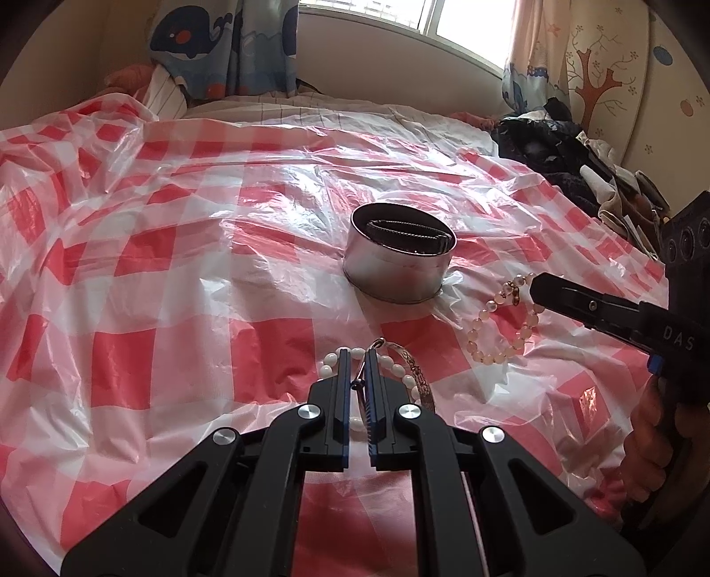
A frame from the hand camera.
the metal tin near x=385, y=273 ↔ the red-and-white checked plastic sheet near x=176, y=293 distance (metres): 0.160
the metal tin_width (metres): 0.088
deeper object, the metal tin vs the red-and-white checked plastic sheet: metal tin
